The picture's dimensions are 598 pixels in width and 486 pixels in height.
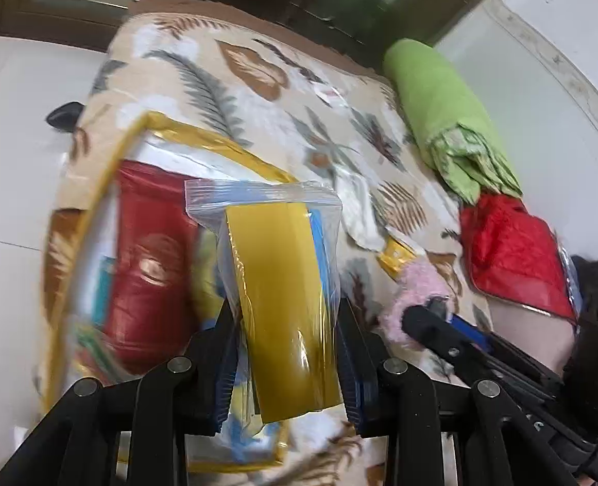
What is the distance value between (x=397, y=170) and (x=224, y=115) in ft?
1.234

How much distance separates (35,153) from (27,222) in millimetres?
200

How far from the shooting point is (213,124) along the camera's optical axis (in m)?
0.360

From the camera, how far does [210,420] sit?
6.6 centimetres

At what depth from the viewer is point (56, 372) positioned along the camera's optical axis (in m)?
0.149

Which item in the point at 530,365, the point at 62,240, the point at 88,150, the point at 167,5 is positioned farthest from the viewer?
the point at 167,5

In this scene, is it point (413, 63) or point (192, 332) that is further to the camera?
point (413, 63)

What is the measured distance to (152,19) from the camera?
40.9 centimetres

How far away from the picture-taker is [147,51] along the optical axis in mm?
365

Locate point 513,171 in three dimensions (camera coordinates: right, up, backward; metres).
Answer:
(0.565, 0.181, -0.680)

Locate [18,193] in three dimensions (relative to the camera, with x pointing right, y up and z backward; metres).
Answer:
(-0.653, 0.110, -0.520)

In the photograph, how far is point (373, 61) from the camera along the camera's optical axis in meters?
1.114

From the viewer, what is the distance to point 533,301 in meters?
0.499

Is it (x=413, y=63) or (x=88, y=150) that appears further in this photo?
(x=413, y=63)

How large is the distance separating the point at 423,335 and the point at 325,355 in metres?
0.092

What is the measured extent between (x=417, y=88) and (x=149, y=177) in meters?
0.673

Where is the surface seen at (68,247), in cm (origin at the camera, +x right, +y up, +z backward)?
(-20.1, -0.6, -22.5)

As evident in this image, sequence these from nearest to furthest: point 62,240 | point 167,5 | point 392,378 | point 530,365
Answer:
point 392,378 < point 530,365 < point 62,240 < point 167,5

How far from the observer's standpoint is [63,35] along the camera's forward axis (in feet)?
2.303

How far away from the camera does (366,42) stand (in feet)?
3.391

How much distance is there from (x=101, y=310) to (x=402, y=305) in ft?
0.679

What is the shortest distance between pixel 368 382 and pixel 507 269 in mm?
612

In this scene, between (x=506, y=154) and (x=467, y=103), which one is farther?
(x=506, y=154)
